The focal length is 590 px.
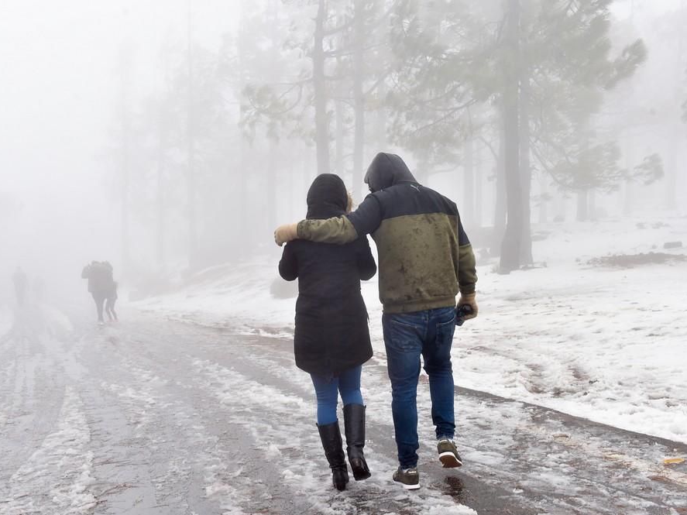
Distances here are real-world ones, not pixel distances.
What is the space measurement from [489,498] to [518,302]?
847cm

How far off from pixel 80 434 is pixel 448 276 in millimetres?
3601

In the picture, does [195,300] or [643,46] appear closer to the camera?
[643,46]

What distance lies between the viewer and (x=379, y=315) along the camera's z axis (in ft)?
41.4

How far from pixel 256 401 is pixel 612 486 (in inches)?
143

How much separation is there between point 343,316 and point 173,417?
9.24 ft

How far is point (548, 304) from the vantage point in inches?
416

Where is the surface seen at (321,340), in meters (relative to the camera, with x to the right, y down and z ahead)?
(-0.14, 0.52, 3.72)

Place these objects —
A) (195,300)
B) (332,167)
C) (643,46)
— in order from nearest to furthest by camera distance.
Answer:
(643,46) → (195,300) → (332,167)

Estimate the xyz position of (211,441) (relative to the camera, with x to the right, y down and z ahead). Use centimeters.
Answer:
(-108, 150, 483)

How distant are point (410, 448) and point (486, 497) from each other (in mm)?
510

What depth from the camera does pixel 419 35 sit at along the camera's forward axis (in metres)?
15.0

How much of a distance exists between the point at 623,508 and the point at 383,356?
215 inches

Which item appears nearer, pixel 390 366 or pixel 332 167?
pixel 390 366

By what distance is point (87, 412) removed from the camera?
602cm

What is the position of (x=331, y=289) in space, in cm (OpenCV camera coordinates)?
(-7, 20, 374)

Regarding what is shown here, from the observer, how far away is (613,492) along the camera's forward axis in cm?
348

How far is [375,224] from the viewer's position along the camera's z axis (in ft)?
12.2

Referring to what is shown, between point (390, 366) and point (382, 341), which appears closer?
point (390, 366)

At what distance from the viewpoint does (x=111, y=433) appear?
5187mm

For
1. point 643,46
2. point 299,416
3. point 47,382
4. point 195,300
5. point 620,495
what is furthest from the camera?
point 195,300

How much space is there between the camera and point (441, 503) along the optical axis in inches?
132

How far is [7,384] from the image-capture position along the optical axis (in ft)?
25.8
